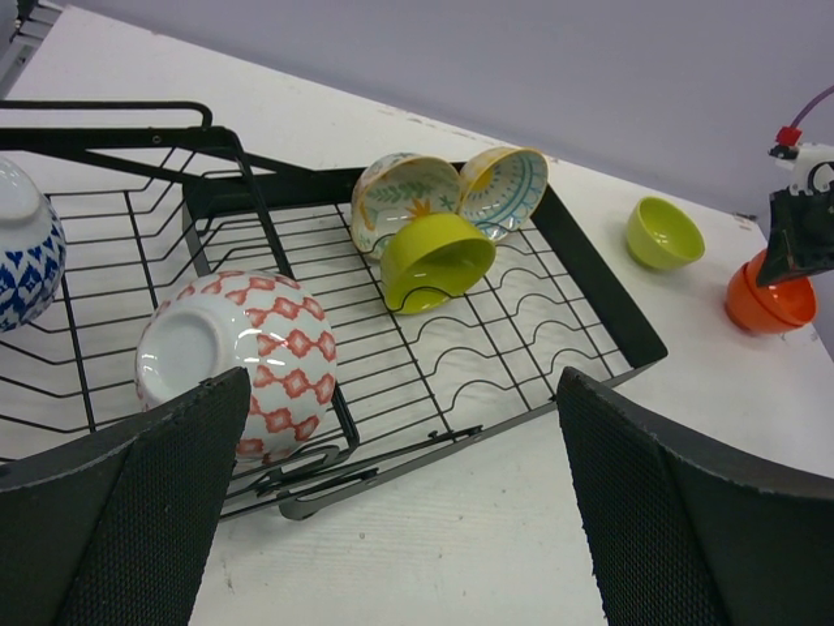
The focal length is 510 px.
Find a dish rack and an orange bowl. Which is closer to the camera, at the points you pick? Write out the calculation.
Dish rack: at (224, 211), depth ≈ 45.0 cm
Orange bowl: at (748, 313), depth ≈ 67.9 cm
Depths: 45.0 < 67.9
Closer to the camera: dish rack
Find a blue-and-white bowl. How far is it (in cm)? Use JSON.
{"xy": [33, 241], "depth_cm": 26.3}
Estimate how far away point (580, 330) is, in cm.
57.0
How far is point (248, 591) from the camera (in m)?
0.337
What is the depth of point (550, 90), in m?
0.698
